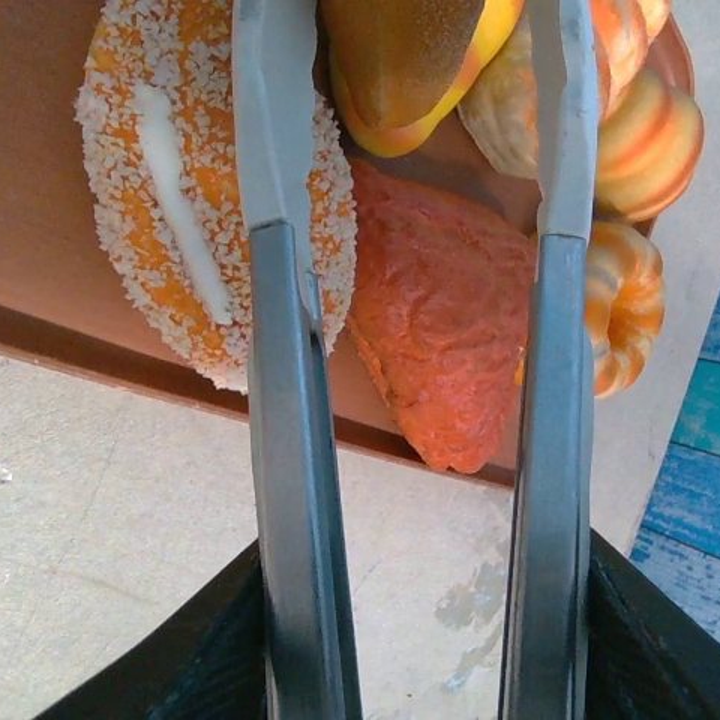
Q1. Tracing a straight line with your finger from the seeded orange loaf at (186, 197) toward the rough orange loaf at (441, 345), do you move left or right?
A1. right

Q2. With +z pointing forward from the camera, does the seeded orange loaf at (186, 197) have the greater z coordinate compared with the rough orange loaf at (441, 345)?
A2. no

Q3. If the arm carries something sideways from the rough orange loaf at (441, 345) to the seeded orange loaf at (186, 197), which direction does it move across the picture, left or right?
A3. left

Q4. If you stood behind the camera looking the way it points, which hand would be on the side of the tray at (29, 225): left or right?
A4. left

